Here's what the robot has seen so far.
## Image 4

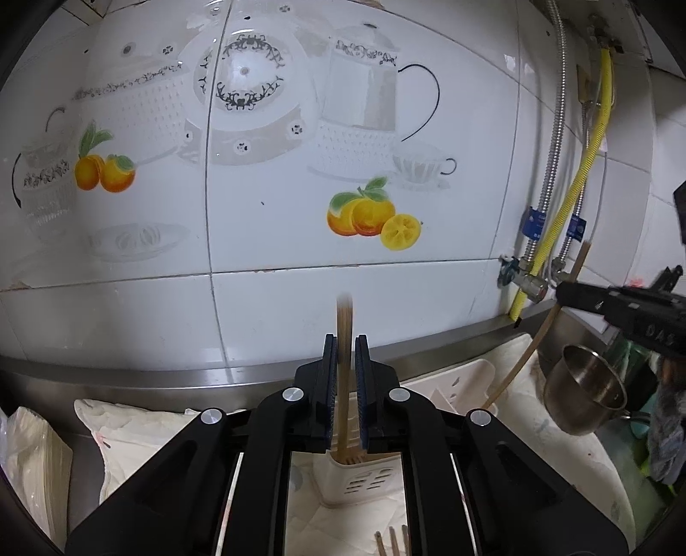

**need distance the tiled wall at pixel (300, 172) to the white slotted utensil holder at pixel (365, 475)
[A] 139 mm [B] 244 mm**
B

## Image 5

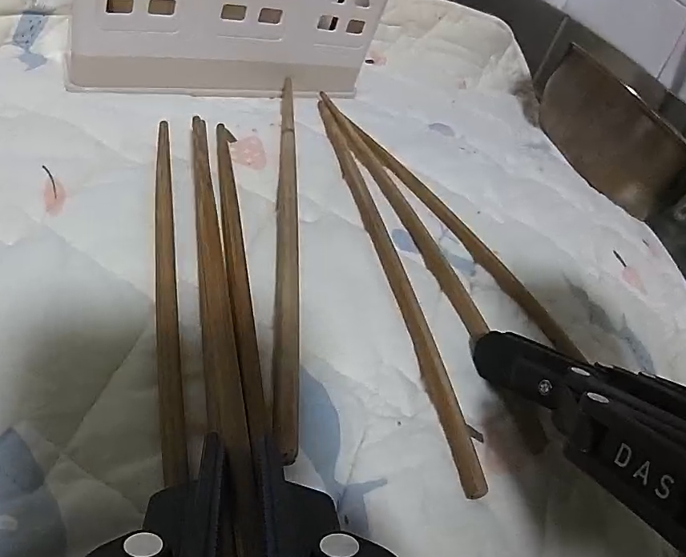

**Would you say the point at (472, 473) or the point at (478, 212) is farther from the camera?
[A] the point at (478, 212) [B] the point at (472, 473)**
A

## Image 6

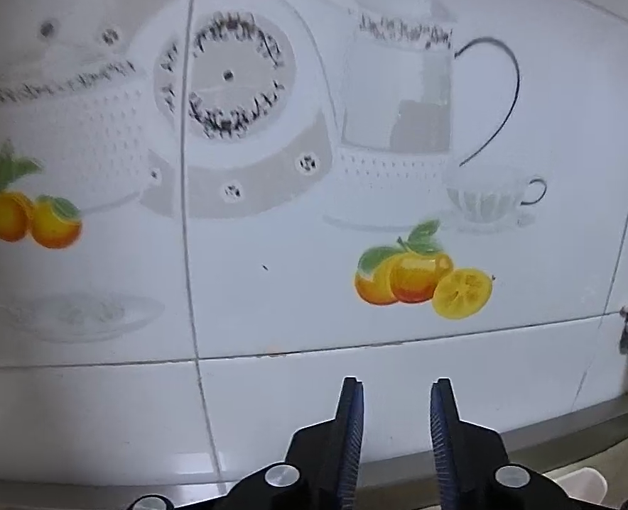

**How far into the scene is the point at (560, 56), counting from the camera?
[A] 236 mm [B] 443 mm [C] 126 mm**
A

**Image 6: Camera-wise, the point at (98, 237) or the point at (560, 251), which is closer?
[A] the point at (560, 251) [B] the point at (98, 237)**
B

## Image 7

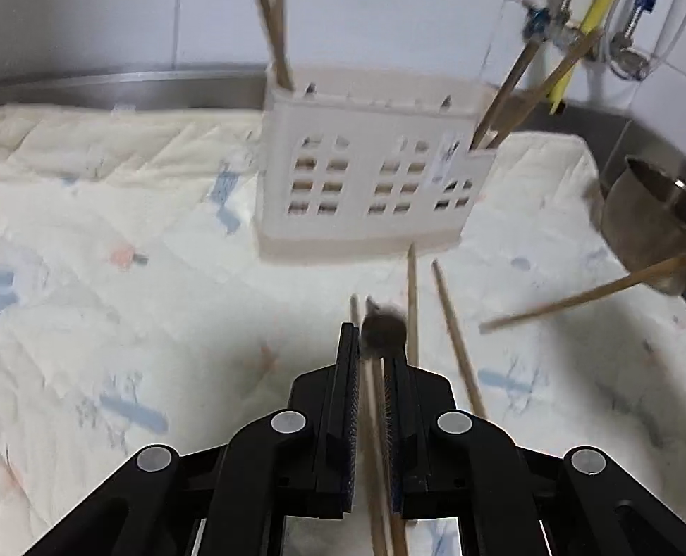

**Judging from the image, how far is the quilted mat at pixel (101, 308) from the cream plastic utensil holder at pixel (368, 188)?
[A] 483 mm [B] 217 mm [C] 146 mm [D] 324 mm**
B

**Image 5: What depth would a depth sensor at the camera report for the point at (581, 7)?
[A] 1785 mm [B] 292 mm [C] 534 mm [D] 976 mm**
C

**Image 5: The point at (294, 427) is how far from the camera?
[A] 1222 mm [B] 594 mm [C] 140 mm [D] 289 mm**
C

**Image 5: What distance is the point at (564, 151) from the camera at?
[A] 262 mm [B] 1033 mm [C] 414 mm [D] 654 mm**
C

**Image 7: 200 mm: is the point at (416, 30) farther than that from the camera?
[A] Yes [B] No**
A

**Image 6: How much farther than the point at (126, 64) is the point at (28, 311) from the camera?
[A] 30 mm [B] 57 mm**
A

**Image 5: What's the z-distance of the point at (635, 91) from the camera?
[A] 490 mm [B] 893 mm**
A

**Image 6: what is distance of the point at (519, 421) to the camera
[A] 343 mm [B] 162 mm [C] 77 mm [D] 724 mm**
A

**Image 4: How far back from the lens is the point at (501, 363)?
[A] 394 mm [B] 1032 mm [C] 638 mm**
A

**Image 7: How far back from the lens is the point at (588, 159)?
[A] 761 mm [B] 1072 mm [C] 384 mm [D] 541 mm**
D

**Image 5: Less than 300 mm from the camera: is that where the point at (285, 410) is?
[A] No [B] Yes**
B

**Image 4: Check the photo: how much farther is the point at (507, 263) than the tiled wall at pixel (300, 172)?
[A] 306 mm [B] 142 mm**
B

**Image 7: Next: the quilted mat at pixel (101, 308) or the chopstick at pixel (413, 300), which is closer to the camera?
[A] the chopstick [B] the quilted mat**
B

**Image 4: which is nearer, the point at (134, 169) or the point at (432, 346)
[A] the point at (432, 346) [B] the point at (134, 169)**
B

